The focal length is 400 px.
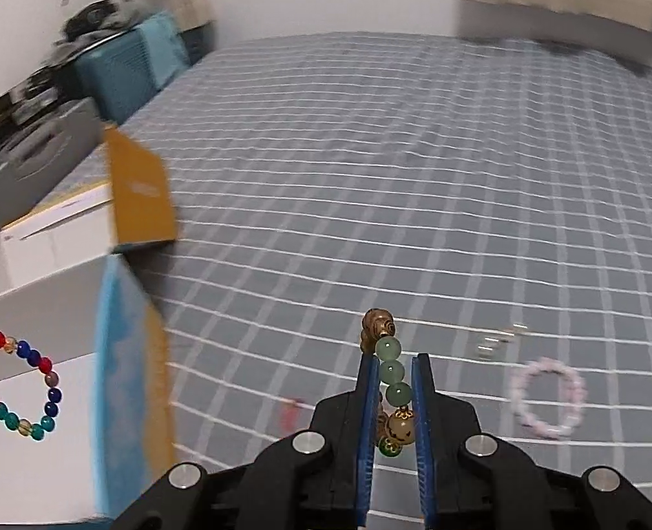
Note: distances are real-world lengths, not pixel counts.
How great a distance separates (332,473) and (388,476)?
9.39 inches

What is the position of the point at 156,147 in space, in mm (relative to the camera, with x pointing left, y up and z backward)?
(398, 264, -826)

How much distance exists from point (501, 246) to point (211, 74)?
39.35 inches

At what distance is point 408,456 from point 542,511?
25.6 centimetres

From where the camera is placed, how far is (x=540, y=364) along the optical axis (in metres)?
0.31

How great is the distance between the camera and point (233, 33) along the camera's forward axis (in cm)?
120.3

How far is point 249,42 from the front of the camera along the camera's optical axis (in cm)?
117.2

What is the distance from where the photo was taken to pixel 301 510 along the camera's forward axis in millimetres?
62

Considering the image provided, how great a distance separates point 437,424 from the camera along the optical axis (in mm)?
79

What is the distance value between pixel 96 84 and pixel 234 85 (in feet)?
1.40

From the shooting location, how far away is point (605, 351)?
0.987ft

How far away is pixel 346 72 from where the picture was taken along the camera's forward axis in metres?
0.91

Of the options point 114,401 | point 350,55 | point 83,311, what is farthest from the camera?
point 350,55

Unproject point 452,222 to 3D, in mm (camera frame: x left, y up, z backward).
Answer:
(-157, 54, -481)

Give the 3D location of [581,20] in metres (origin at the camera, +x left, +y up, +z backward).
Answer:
(-0.652, 0.679, -0.760)

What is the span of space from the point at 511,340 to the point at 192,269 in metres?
0.38

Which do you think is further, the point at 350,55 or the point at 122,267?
the point at 350,55

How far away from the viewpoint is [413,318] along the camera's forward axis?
37.9 cm

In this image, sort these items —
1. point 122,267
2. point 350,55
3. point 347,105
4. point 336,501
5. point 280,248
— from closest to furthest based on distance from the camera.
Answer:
point 336,501 → point 122,267 → point 280,248 → point 347,105 → point 350,55

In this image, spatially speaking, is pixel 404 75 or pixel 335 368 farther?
pixel 404 75

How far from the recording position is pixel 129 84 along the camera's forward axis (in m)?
1.00

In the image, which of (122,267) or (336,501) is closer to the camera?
(336,501)

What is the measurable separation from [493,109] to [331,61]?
0.47 m
